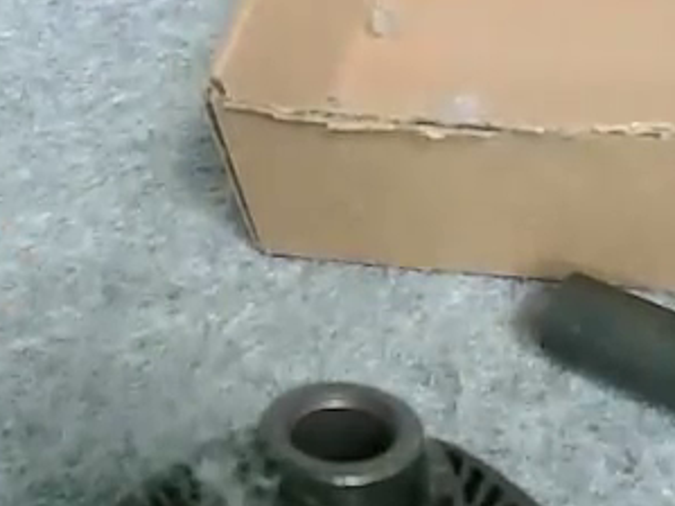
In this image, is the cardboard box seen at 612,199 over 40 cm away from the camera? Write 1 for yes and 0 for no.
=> 0
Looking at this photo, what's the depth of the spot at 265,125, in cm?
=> roughly 19.8 cm
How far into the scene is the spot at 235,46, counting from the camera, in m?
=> roughly 0.205 m
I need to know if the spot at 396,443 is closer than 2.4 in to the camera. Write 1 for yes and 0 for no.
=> 0
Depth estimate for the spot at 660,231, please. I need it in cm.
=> roughly 19.8 cm
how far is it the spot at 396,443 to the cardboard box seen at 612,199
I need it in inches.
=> roughly 3.8 in
